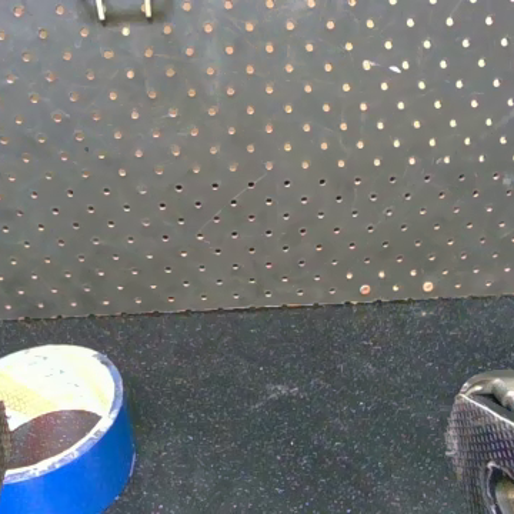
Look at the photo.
1. Turning the camera which way, left or right, would succeed in moving the tape roll seen at (56, 380) toward the centre of the frame?
left
2. Sliding the camera sideways to get the tape roll seen at (56, 380) out of the shot quickest, which way should it move, left or right?
right
